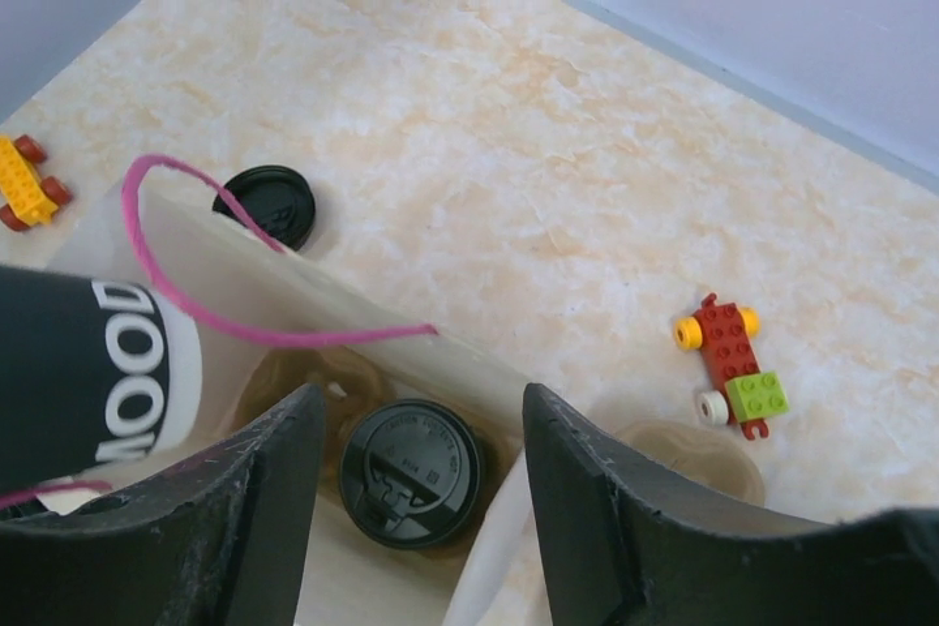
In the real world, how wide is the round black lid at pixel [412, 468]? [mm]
Around 85 millimetres, I'd say.
